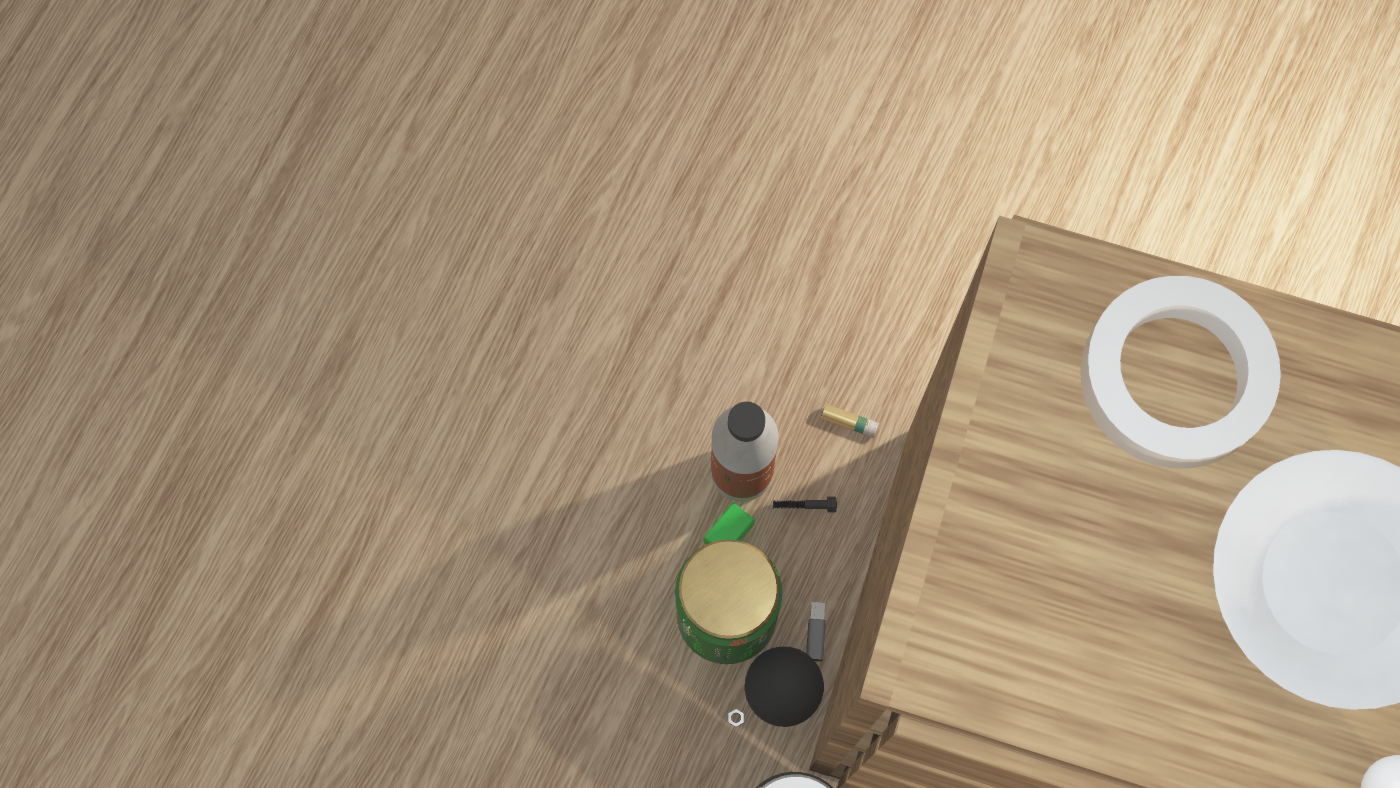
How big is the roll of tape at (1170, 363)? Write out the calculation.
Physical span ≈ 11.3 cm
Endpoints: (1111, 303), (1247, 440)
Span in pixels = √((1247 - 1111)² + (440 - 303)²) = 193 px
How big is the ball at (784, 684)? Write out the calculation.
Physical span ≈ 6.5 cm
Endpoints: (784, 646), (784, 726)
Span in pixels = 726 - 646 = 80 px
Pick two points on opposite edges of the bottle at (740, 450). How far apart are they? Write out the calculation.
Physical span ≈ 5.3 cm
Endpoints: (711, 446), (775, 456)
Span in pixels = √((775 - 711)² + (456 - 446)²) = 65 px
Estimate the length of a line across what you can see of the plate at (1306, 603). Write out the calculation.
Physical span ≈ 14.3 cm
Endpoints: (1306, 453), (1306, 699)
Span in pixels = 699 - 453 = 246 px
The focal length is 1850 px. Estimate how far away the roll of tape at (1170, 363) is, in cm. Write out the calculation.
Distance = focal length × physical span / span in pixels = 1850 × 11.3 / 193 = 108.3 cm
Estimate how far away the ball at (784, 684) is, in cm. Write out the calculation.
Distance = focal length × physical span / span in pixels = 1850 × 6.5 / 80 = 150.3 cm
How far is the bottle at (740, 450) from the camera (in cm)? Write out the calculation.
Distance = focal length × physical span / span in pixels = 1850 × 5.3 / 65 = 150.8 cm
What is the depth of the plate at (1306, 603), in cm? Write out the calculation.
Distance = focal length × physical span / span in pixels = 1850 × 14.3 / 246 = 107.5 cm
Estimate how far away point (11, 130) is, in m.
1.731
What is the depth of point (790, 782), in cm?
145.7
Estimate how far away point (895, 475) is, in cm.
163.7
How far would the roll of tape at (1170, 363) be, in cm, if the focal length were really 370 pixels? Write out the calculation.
Distance = focal length × physical span / span in pixels = 370 × 11.3 / 193 = 21.7 cm
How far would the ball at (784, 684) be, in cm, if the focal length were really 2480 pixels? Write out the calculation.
Distance = focal length × physical span / span in pixels = 2480 × 6.5 / 80 = 201.5 cm
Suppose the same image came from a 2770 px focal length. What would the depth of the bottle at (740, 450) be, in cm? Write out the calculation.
Distance = focal length × physical span / span in pixels = 2770 × 5.3 / 65 = 225.9 cm
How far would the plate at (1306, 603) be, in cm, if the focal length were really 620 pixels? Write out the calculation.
Distance = focal length × physical span / span in pixels = 620 × 14.3 / 246 = 36.0 cm
